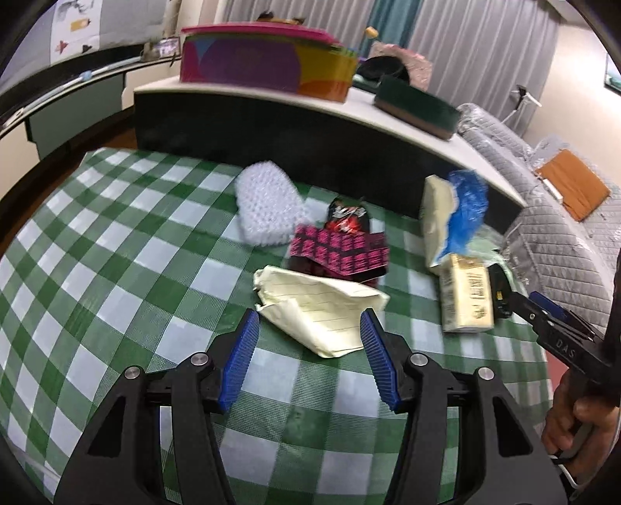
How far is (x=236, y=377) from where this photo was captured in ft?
0.253

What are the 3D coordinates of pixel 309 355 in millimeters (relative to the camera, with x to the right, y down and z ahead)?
(-1, 68, 150)

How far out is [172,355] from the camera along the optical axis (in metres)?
0.124

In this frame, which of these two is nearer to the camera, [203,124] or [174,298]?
[174,298]

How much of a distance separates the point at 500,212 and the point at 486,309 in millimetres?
162

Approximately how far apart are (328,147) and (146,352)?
0.256 m

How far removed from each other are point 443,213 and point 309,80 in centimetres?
20.8

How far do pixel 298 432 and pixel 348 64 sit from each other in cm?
34.6

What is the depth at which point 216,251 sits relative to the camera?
0.189 metres

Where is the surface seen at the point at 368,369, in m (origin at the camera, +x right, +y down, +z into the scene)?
(0.040, 0.081, 0.150)

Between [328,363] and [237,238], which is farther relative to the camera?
[237,238]

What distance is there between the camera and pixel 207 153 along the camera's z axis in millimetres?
271

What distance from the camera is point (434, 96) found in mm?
238

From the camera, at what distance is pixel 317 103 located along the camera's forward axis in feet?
0.736

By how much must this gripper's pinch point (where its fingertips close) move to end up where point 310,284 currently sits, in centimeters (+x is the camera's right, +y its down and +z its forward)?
(0.0, -1.4, 2.2)

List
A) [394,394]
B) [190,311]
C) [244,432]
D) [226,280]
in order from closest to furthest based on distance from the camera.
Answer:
[394,394], [244,432], [190,311], [226,280]

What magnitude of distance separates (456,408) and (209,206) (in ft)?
0.955

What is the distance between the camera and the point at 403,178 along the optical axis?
0.836 ft

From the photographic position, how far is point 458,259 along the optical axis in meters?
0.196

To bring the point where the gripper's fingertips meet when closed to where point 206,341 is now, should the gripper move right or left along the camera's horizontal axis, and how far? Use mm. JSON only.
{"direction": "left", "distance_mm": 68}

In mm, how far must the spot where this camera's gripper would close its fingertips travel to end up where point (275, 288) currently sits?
36

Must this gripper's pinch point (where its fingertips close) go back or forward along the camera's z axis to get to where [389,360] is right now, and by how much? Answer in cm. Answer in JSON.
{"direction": "back", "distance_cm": 5.2}

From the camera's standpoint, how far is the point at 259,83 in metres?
0.234

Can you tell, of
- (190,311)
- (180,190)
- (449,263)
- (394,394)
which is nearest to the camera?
(394,394)

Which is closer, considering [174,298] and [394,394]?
[394,394]

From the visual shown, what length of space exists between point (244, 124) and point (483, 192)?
11.27 inches

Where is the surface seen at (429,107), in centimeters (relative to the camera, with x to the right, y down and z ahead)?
(16.2, -19.8, 25.2)
